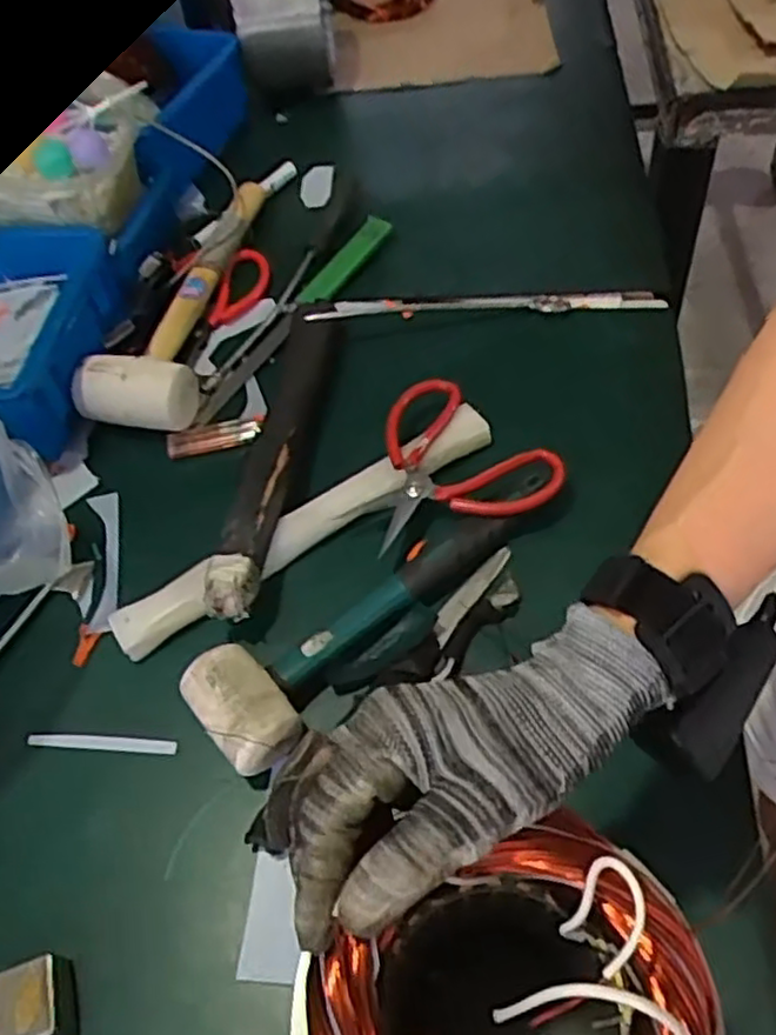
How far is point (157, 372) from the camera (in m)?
0.710
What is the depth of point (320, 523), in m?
0.561
